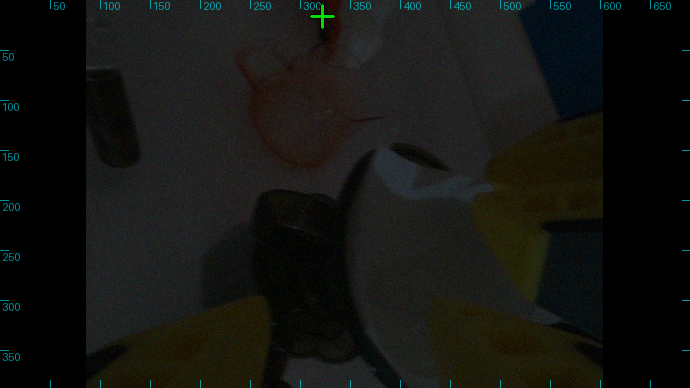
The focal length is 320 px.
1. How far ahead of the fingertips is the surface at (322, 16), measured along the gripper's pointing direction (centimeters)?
37.6
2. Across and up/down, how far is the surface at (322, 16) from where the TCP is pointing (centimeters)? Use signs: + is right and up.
-3.2, +10.0
